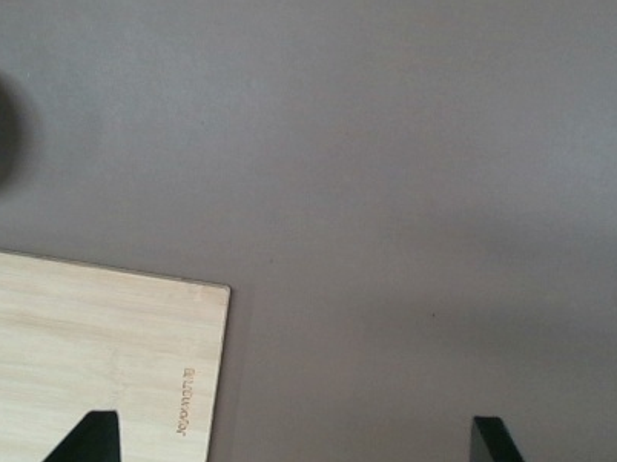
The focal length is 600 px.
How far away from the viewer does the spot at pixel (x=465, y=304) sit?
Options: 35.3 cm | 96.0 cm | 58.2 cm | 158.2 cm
58.2 cm
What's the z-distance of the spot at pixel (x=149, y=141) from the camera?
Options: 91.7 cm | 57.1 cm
57.1 cm
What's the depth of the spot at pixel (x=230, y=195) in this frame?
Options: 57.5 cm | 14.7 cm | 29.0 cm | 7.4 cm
57.5 cm
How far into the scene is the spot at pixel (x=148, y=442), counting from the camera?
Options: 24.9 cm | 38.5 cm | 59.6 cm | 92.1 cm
59.6 cm
